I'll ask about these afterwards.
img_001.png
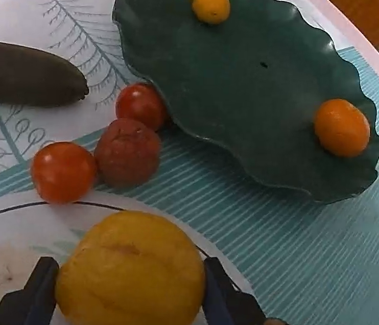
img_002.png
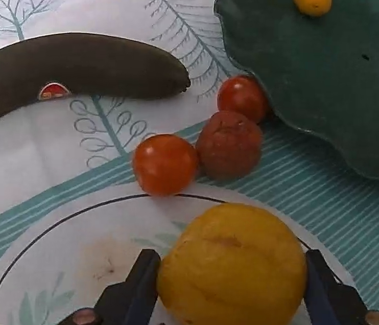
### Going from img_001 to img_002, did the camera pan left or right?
left

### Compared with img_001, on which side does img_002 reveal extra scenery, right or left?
left

